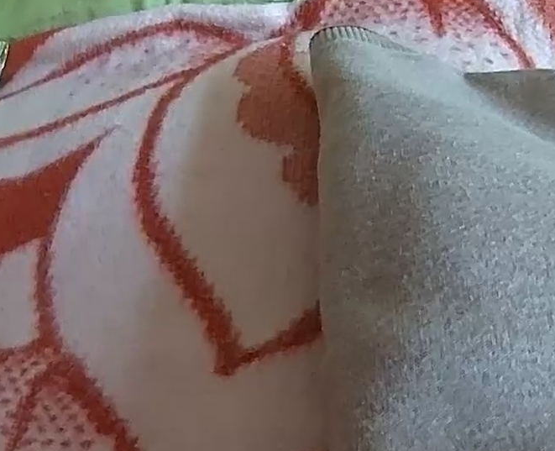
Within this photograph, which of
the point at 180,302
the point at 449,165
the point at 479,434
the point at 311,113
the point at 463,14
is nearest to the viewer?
the point at 479,434

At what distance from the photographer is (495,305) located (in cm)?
18.2

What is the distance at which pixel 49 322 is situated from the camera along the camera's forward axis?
29.0cm

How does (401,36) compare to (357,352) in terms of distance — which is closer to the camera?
(357,352)

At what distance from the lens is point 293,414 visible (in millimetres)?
221

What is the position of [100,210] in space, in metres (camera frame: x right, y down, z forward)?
(-0.123, -0.014, 0.348)

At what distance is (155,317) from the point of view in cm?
27.8

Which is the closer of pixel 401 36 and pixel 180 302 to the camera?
pixel 180 302

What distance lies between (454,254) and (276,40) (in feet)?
1.084

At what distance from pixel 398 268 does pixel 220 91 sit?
10.39 inches

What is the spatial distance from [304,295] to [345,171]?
68 mm

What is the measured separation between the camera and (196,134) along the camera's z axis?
37.9cm

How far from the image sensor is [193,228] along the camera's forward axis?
32.1 centimetres

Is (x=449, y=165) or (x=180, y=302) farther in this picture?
(x=180, y=302)

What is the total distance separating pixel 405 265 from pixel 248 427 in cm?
10.0

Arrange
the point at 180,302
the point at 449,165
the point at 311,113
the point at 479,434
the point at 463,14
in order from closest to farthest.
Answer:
the point at 479,434
the point at 449,165
the point at 180,302
the point at 311,113
the point at 463,14

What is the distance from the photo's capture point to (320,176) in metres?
0.270

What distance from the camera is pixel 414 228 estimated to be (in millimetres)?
209

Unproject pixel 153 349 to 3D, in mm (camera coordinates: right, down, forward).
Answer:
(-66, 62, 263)

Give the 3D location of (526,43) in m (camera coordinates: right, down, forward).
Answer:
(0.218, -0.181, 0.428)

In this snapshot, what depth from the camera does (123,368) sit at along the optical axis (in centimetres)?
25.7

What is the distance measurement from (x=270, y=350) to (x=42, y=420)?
127mm

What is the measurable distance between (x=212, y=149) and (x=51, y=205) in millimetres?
127
